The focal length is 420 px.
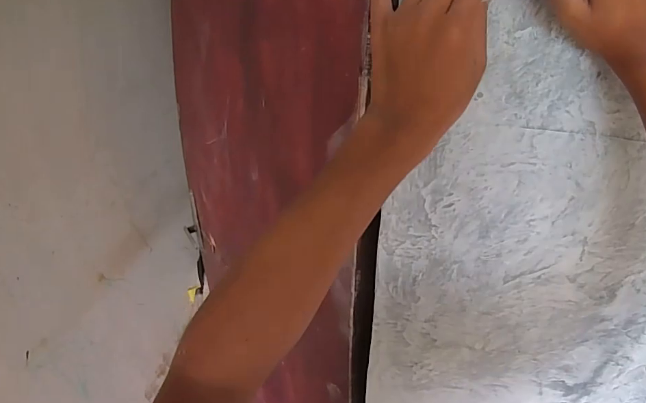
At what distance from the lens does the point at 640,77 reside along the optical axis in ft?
0.664

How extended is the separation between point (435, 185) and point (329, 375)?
41.1 centimetres

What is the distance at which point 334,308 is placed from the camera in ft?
1.714

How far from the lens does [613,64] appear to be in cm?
21.6

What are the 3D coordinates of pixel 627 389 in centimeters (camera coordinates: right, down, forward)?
(38.5, 24.5, 39.6)

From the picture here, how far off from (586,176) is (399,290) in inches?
8.93

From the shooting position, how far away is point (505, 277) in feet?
1.245

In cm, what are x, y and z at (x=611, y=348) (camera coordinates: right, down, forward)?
(32.5, 16.9, 37.6)

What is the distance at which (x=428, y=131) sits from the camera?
0.277m

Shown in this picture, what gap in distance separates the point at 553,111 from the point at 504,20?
8.1 cm

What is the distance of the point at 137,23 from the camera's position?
3.894 ft

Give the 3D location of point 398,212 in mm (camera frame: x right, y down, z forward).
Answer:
(71, 10, 390)

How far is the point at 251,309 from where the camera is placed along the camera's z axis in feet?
0.904

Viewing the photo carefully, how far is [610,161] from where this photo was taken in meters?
0.286

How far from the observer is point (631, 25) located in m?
0.196
